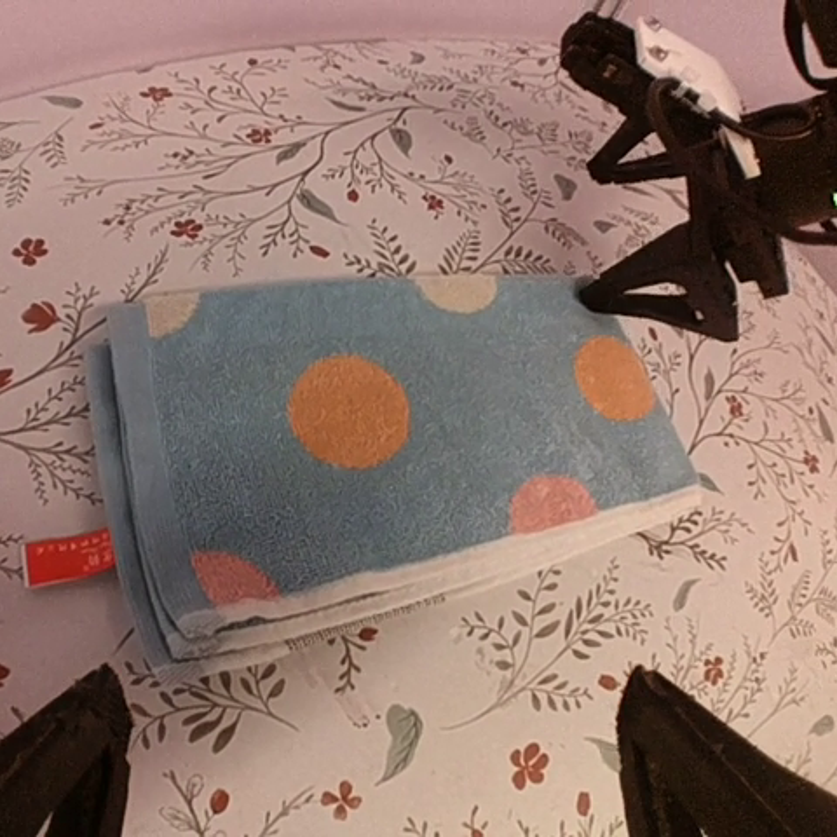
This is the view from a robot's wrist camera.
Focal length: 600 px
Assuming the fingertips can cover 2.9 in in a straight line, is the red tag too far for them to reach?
yes

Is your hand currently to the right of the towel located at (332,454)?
yes

